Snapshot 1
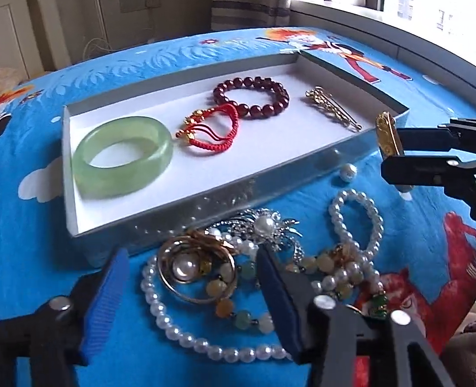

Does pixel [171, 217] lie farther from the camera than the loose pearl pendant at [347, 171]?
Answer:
no
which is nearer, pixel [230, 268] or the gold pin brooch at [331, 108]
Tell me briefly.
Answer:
Pixel [230, 268], I think.
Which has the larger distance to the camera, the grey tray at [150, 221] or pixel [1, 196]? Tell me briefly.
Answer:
Farther: pixel [1, 196]
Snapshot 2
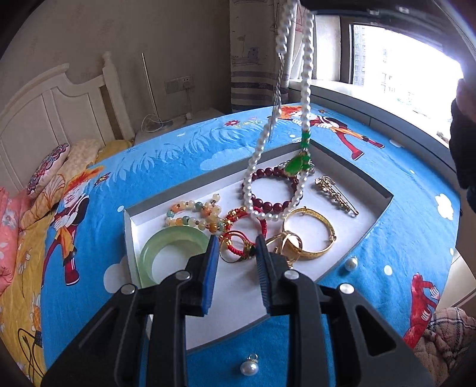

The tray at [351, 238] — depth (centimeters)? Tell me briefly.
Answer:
It's about 17 centimetres away.
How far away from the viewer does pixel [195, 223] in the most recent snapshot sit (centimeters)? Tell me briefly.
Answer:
Maybe 18 centimetres.
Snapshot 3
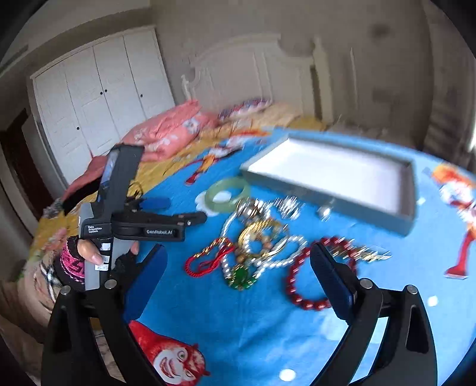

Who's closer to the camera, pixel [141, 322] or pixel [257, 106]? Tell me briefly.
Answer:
That's pixel [141, 322].
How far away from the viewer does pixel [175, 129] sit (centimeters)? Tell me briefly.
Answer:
Depth: 111 centimetres.
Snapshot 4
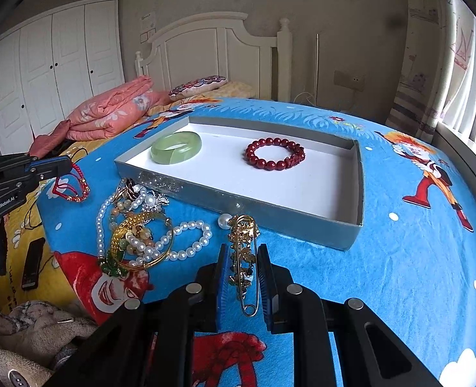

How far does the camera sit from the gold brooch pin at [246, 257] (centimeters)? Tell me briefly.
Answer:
Close to 12 centimetres.
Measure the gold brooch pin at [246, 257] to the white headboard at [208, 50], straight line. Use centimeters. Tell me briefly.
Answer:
150 centimetres
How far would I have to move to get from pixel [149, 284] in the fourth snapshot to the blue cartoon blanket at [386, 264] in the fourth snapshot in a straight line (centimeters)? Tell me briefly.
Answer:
approx 19 centimetres
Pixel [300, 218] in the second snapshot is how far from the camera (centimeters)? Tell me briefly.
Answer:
The depth is 20 centimetres.
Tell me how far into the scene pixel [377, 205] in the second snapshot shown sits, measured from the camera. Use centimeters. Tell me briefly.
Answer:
Estimated at 19 centimetres.
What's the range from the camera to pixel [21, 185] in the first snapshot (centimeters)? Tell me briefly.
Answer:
18 centimetres from the camera.
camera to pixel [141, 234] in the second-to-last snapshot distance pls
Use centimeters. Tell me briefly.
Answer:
Somewhere near 19 centimetres.
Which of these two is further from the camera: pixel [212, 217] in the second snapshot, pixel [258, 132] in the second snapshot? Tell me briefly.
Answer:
I'd go with pixel [258, 132] in the second snapshot.
